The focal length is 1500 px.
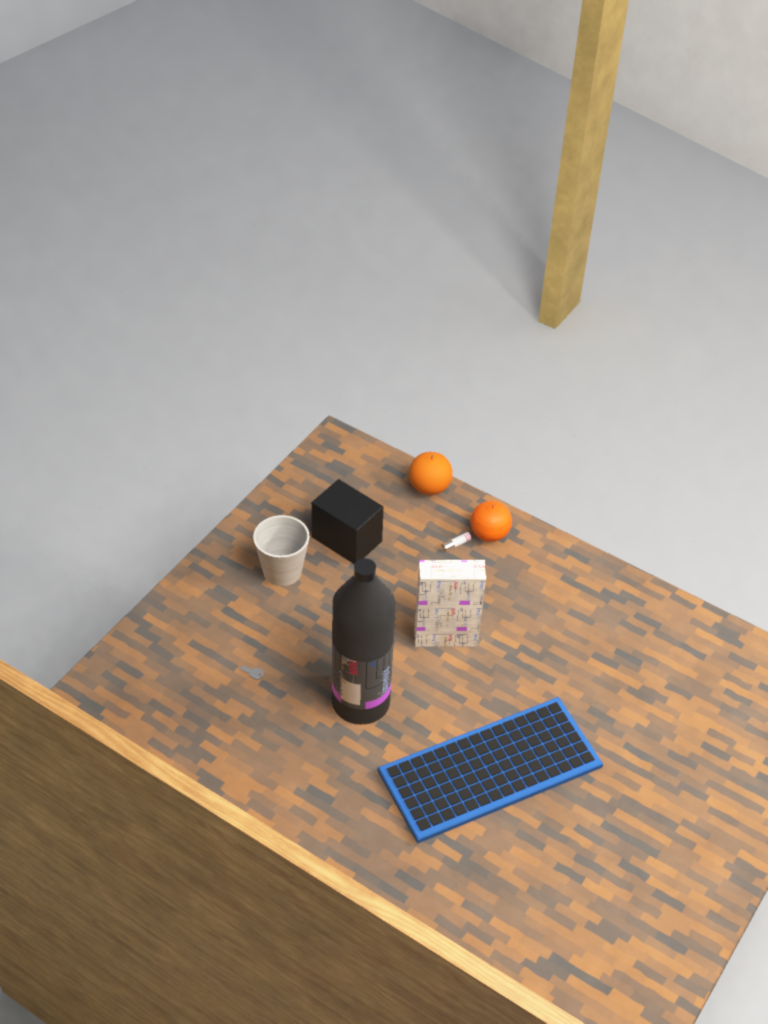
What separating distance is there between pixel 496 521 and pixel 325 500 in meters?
0.279

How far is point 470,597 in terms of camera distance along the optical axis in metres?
2.243

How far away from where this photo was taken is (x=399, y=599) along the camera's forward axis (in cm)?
239.2

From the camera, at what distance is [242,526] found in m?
2.487

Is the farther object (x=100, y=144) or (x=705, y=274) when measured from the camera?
(x=100, y=144)

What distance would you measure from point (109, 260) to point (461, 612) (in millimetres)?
2041

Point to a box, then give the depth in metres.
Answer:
(449, 603), 2.252 metres

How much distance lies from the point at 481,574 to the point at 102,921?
722 millimetres

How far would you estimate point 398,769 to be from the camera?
2159 mm

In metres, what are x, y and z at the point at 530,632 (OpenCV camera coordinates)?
(0.229, 0.189, 2.355)

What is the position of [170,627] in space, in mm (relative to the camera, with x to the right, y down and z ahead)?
(-332, 180, 2341)

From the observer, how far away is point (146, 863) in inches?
70.91

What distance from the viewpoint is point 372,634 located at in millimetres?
2071

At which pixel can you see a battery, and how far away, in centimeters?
(456, 542), 246.0 centimeters

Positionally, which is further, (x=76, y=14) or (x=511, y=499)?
(x=76, y=14)

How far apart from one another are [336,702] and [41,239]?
2.205 meters

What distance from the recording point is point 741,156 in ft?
14.120

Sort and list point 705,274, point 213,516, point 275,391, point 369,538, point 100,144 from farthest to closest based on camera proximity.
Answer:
point 100,144, point 705,274, point 275,391, point 213,516, point 369,538

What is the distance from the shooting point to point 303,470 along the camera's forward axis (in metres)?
2.577
